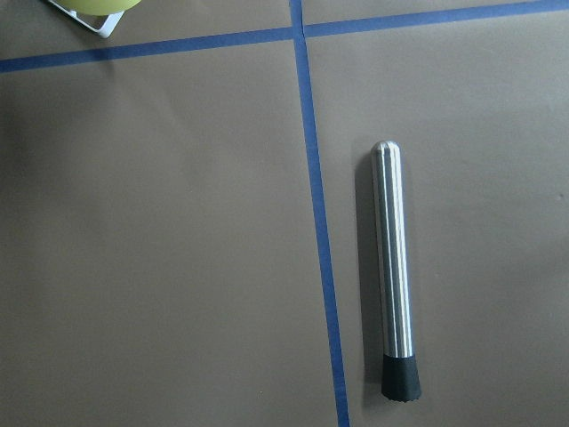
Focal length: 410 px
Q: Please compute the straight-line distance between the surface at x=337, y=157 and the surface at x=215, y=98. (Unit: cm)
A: around 11.0 centimetres
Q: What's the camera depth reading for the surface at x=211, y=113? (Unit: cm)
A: around 33.6 centimetres
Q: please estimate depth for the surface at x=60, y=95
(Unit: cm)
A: around 33.1 centimetres
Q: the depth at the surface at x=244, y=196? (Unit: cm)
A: around 34.2 centimetres
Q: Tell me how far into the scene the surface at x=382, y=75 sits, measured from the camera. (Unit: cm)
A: around 34.0 centimetres
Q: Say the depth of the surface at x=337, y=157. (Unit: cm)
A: around 34.3 centimetres
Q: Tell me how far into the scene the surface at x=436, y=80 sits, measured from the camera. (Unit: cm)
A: around 34.2 centimetres
